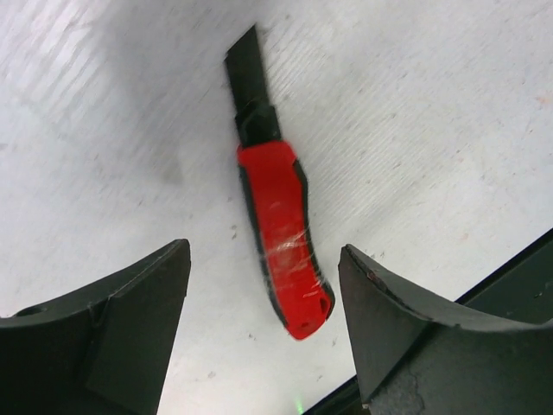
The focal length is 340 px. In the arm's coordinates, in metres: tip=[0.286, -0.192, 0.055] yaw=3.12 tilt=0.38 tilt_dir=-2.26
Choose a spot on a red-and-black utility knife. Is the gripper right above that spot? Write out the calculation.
Red-and-black utility knife: pixel (273, 177)
Spot straight below the gripper: (249, 207)
Error right in the image ≈ 0.013 m
Error up in the image ≈ 0.017 m
Image right, in the arm's axes = (cos(yaw), sin(yaw)) = (cos(3.12), sin(3.12)) = (-1.000, 0.022)
Image up, in the arm's axes = (-sin(yaw), cos(yaw)) = (-0.022, -1.000)
Move = error right × image right + error up × image up = 0.013 × (-1.000, 0.022) + 0.017 × (-0.022, -1.000) = (-0.013, -0.017) m
New position = tip + move = (0.286, -0.192) + (-0.013, -0.017) = (0.273, -0.209) m
Length of the move = √((-0.013)² + (-0.017)²) = 0.021 m
Lined up (within 0.02 m)? 0.021 ≥ 0.02, so no
